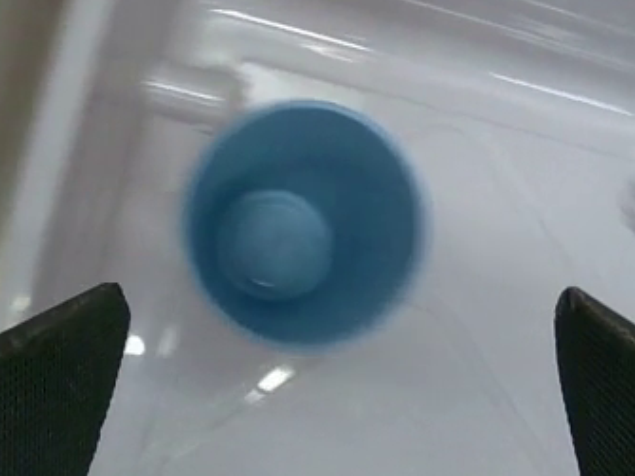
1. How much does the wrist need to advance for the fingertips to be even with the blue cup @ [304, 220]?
6.8 in ahead.
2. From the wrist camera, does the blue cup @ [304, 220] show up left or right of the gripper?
I'd say left.
